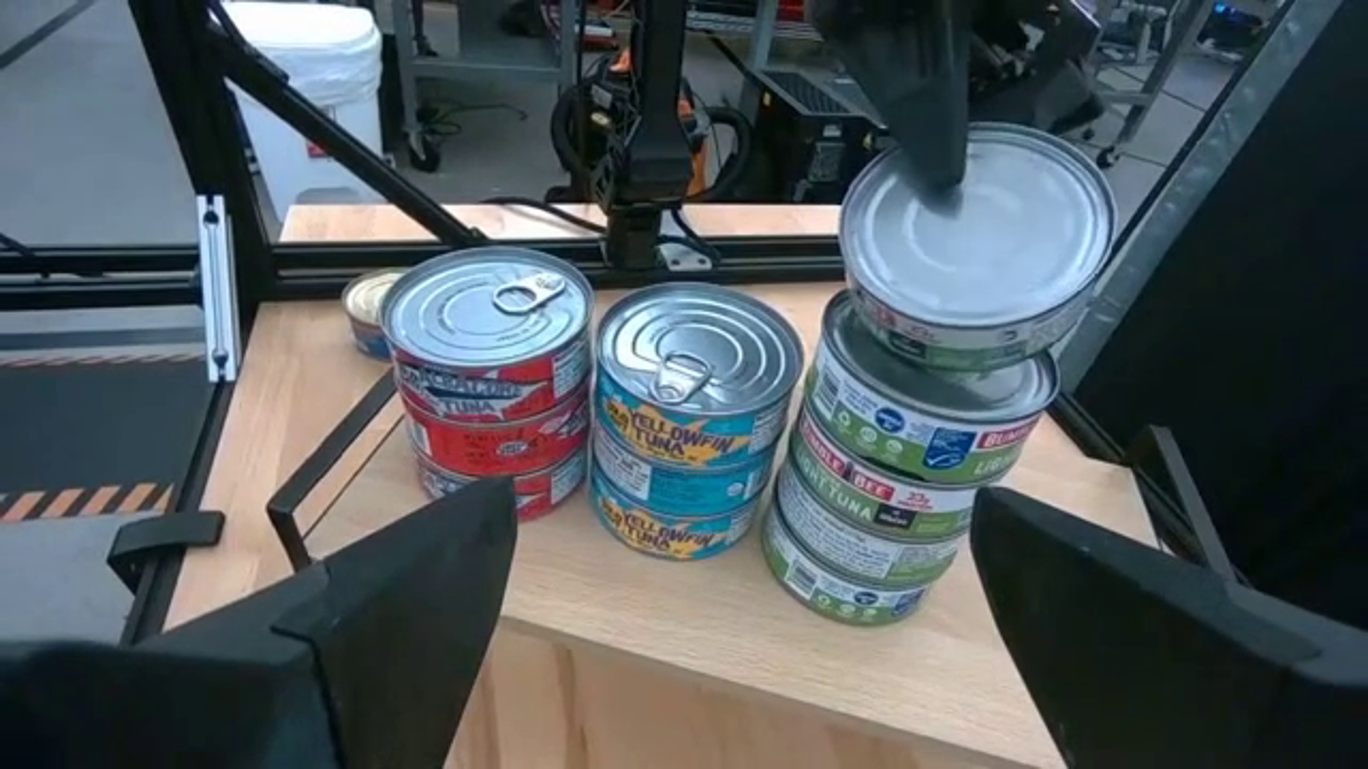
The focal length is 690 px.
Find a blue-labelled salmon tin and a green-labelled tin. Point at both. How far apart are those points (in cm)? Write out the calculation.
Blue-labelled salmon tin: pixel (700, 351), depth ≈ 28.7 cm
Green-labelled tin: pixel (937, 426), depth ≈ 22.4 cm
Gap across the image ≈ 8.1 cm
Depth gap = 28.7 − 22.4 = 6.3 cm
Distance = √(gap across the image² + depth gap²) = √(8.1² + 6.3²) = 10.3 cm
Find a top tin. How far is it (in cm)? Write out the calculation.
Location: (486, 308)
Opposite edges: (384, 327), (587, 287)
Span in pixels = √((587 − 384)² + (327 − 287)²) = 207 px
Real span ≈ 8.4 cm
Depth = focal length × real span ÷ span in pixels = 690 × 8.4 ÷ 207 = 28.0 cm
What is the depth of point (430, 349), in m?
0.266
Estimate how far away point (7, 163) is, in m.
2.225
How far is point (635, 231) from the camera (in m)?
0.698
